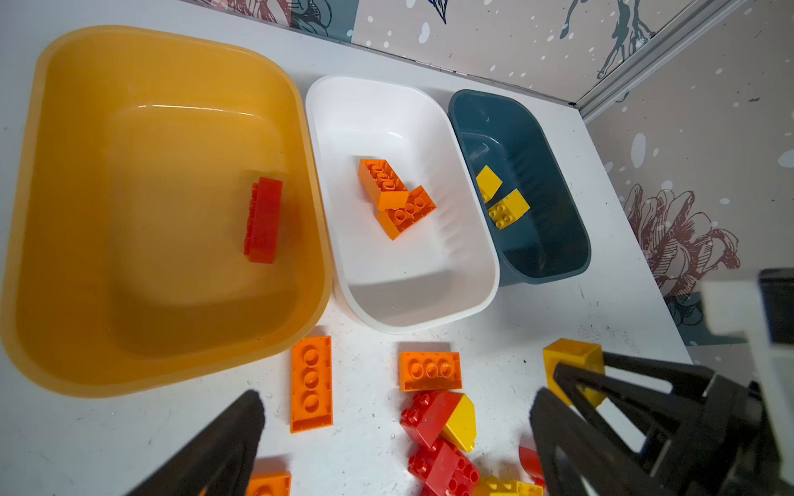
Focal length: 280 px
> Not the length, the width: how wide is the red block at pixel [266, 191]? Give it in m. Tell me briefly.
The red block at pixel [266, 191] is approximately 0.024m in width.
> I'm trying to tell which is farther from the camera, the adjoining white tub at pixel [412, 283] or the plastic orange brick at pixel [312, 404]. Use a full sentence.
Of the two, the adjoining white tub at pixel [412, 283] and the plastic orange brick at pixel [312, 404], the farther is the adjoining white tub.
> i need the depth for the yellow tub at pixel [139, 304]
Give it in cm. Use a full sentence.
The distance from the camera to the yellow tub at pixel [139, 304] is 20.6cm.
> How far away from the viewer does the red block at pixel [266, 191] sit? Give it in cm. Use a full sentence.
From the lens, the red block at pixel [266, 191] is about 24.1cm away.
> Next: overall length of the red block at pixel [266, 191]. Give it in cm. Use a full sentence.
The longest side of the red block at pixel [266, 191] is approximately 6.9cm.
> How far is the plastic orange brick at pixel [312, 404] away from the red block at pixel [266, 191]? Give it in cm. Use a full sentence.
The direct distance between the plastic orange brick at pixel [312, 404] and the red block at pixel [266, 191] works out to 16.9cm.
